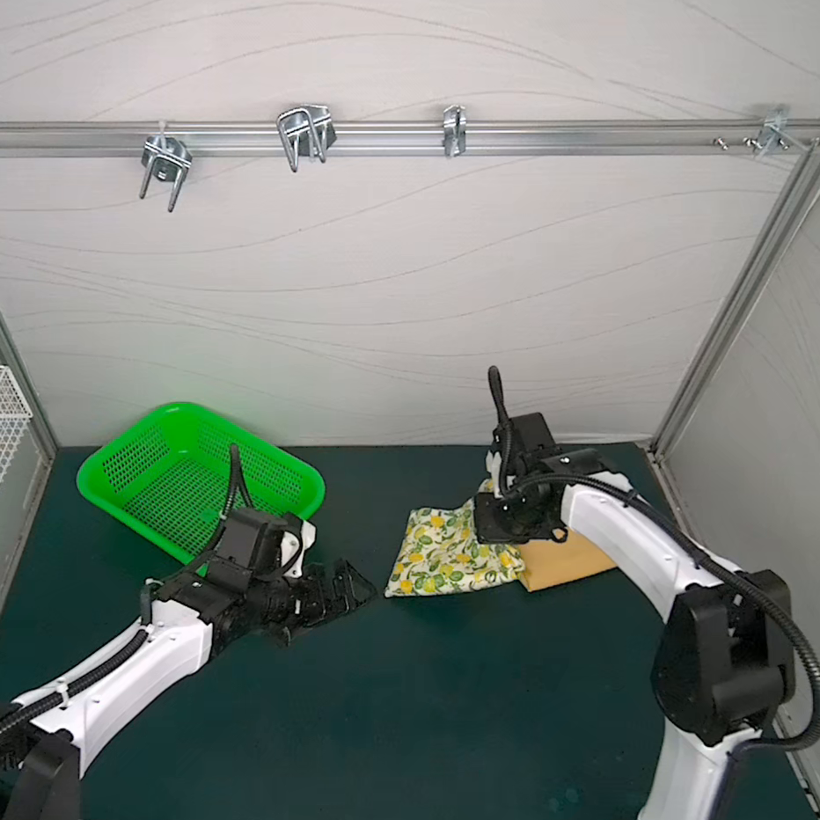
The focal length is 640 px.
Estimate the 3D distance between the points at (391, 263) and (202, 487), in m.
0.506
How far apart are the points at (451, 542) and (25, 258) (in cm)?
78.1
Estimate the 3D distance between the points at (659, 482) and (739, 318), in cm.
31.8
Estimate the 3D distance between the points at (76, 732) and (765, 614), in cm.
53.9
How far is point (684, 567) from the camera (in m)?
0.551
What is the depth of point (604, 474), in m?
0.673
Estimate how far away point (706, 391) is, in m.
1.144
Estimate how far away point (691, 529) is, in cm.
118.0
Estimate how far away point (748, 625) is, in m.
0.556
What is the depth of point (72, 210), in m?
0.920
